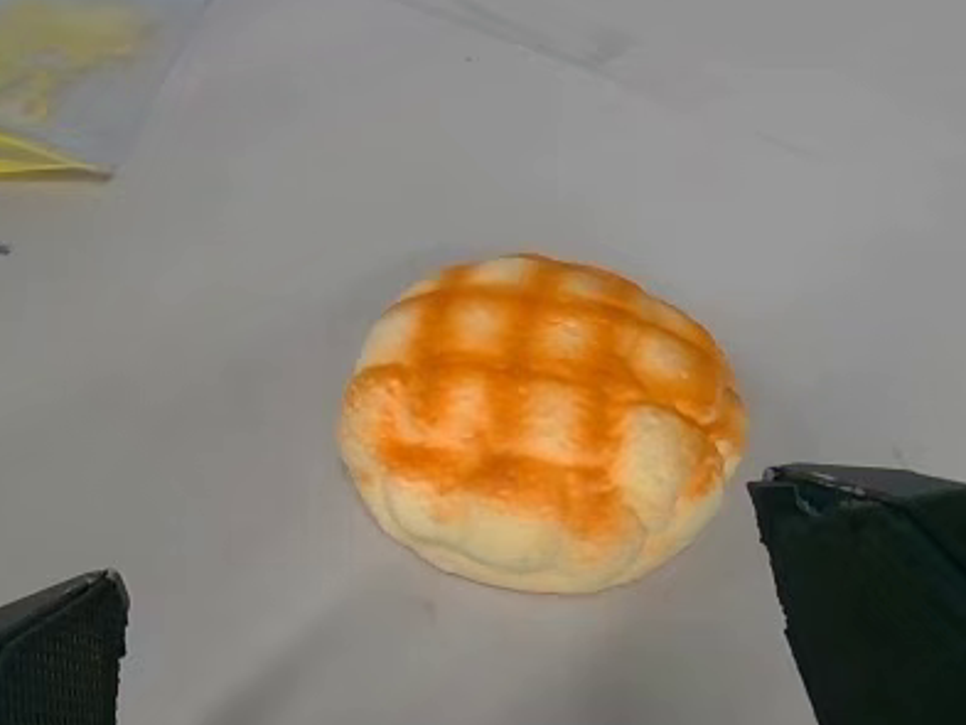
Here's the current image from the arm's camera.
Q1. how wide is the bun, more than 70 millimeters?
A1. Yes.

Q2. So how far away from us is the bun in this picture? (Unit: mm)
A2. 204

